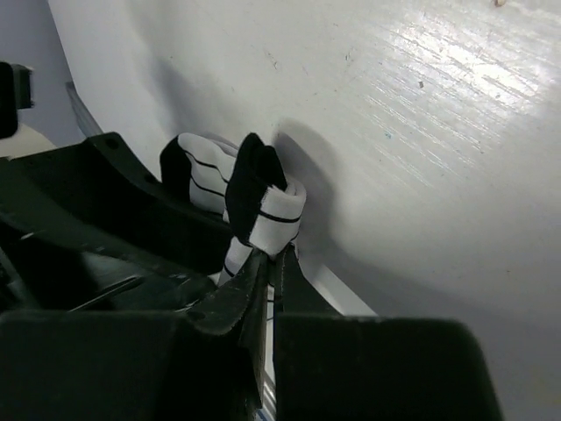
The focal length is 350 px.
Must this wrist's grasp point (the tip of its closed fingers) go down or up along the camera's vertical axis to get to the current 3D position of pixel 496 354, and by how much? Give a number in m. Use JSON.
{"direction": "down", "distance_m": 0.023}

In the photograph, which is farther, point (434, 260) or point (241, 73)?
point (241, 73)

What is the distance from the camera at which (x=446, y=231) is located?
0.310ft

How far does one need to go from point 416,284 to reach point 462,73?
65 millimetres

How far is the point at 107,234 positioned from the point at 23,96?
0.334 ft

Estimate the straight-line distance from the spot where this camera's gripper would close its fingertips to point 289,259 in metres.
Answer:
0.029

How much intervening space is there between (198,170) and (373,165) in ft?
0.345

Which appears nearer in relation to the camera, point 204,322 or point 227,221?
point 204,322

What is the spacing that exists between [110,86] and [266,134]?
0.263m

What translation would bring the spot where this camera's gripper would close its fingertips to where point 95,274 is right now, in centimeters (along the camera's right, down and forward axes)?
(-8.0, 1.1, 0.3)

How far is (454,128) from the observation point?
0.082m

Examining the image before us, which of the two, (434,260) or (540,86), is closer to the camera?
(540,86)

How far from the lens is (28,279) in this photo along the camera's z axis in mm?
149

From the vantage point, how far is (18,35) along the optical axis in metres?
0.452

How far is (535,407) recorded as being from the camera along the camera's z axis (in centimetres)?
9.4

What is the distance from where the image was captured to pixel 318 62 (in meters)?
0.108

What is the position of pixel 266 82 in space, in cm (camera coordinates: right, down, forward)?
(-0.8, -4.9, 13.3)

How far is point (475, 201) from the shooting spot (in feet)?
0.278

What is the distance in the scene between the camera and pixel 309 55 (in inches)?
4.33

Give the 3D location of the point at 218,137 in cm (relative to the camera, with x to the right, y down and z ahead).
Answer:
(-3.7, -3.8, 18.5)

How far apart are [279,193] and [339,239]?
0.101 feet

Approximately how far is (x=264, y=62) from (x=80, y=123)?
1.742 feet

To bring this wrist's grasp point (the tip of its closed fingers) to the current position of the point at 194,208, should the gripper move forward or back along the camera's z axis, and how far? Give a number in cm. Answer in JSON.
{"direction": "forward", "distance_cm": 3.7}

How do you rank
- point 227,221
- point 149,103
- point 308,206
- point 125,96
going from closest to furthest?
point 308,206 → point 227,221 → point 149,103 → point 125,96

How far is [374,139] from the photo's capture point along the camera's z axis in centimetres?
10.2

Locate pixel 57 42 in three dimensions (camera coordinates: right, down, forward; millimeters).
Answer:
(-327, -236, 484)

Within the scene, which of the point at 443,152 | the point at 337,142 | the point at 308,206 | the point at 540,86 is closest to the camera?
the point at 540,86
